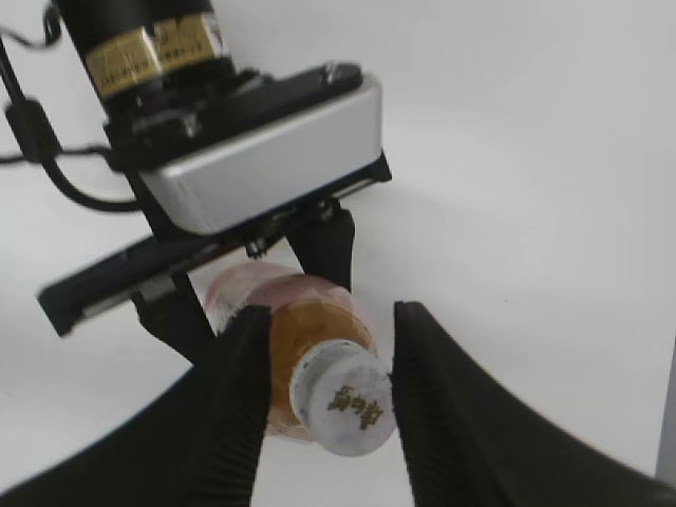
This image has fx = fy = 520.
**Please say distance from gripper finger tip until the bottle. In inches, please. Answer in a sentence.**
From the fingertips, the distance to the bottle comes to 1.1 inches.

